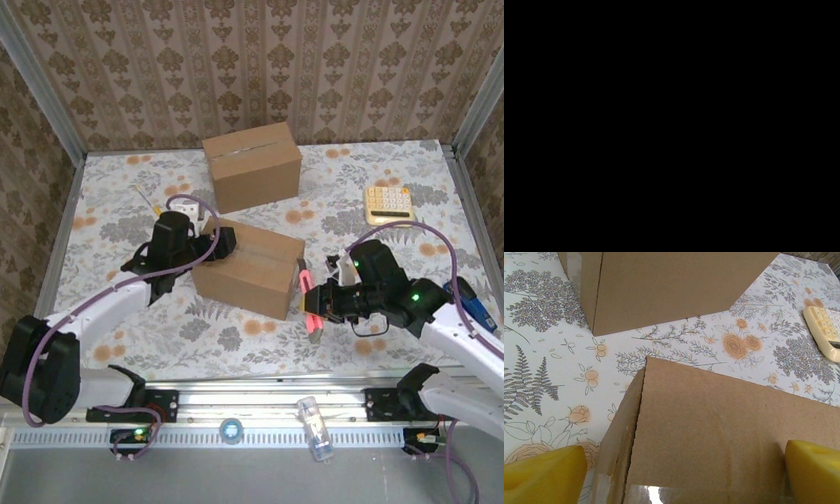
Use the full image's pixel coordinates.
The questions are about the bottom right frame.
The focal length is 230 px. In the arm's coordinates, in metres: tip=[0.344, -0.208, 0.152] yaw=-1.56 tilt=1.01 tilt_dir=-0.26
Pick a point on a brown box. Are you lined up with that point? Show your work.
Brown box: pixel (676, 274)
Going straight down, the gripper lands at: (682, 454)
Offset right in the image ≈ 0.017 m, after correcting for the viewing angle (in raw pixels, the point is left of the landing spot)
Offset up in the image ≈ 0.180 m
Image right, in the arm's axes = (cos(yaw), sin(yaw)) = (cos(-1.56), sin(-1.56)) = (0.011, -1.000)
Image up, in the arm's axes = (-sin(yaw), cos(yaw)) = (1.000, 0.011)
Move = offset right × image right + offset up × image up = 0.017 × (0.011, -1.000) + 0.180 × (1.000, 0.011) = (0.180, -0.015) m
Target = tip + move = (0.344, -0.208) + (0.180, -0.015) = (0.524, -0.223) m
Distance to move = √(0.180² + (-0.015)²) = 0.181 m
Lined up (within 0.02 m)? 0.181 ≥ 0.02, so no
